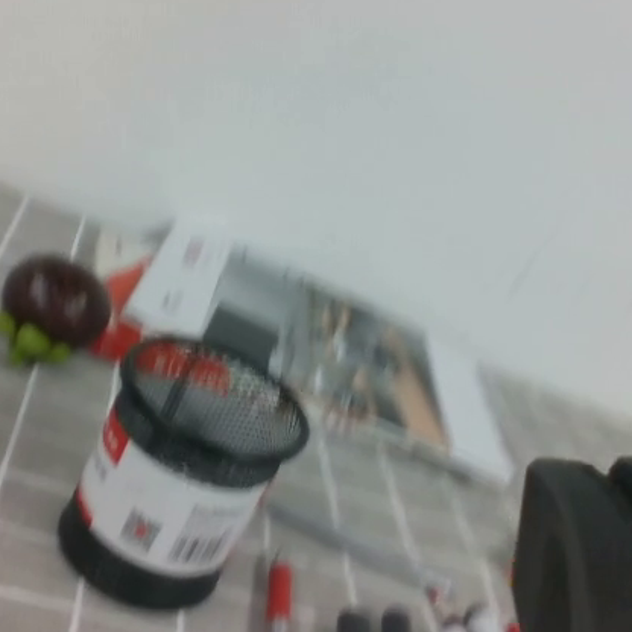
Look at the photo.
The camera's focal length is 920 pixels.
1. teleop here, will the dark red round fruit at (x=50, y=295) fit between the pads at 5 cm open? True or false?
false
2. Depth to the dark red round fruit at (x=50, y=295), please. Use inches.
20.6 in
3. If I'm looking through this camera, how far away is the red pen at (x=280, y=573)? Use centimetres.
45.9 cm
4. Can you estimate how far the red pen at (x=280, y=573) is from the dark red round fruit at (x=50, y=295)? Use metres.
0.201 m
